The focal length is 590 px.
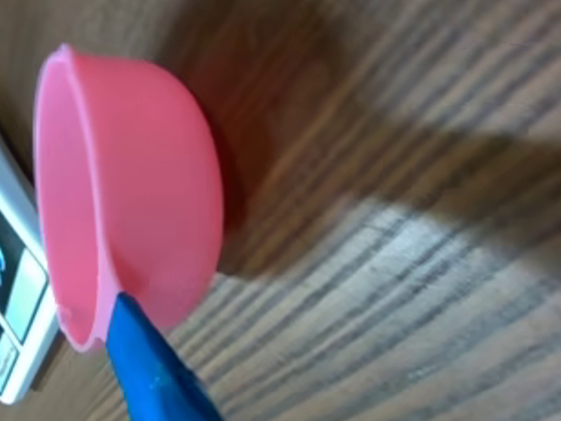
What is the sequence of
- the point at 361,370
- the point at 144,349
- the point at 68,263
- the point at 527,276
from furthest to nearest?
1. the point at 68,263
2. the point at 361,370
3. the point at 527,276
4. the point at 144,349

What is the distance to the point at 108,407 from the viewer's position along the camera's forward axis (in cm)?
24.8

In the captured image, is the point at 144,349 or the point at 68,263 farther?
the point at 68,263

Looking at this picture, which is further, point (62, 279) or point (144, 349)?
point (62, 279)

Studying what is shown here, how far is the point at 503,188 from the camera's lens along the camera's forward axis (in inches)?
4.38

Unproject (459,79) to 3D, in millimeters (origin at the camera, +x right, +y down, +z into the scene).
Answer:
(30, -22, 111)

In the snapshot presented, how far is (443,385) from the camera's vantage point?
0.130 m

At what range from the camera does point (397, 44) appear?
0.382 feet

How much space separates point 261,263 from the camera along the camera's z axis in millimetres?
158

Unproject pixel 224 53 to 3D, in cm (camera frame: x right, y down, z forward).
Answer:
(-1.4, -3.8, 14.6)

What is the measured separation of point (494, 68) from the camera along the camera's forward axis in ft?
0.351

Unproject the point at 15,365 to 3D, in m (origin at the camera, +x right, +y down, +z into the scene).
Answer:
(-0.131, 0.077, 0.272)

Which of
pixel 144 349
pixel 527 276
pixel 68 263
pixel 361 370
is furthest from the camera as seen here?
pixel 68 263

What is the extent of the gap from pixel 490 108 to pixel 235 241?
75 millimetres

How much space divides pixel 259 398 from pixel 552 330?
0.088 metres

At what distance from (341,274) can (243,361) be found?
51 millimetres

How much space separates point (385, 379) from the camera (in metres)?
0.140

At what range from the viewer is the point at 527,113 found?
10.5 centimetres

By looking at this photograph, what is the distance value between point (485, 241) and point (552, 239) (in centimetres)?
1.1

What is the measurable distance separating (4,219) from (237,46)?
5.07 inches

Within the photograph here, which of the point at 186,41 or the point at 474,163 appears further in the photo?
the point at 186,41

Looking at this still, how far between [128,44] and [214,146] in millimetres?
55

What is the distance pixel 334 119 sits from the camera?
0.130m
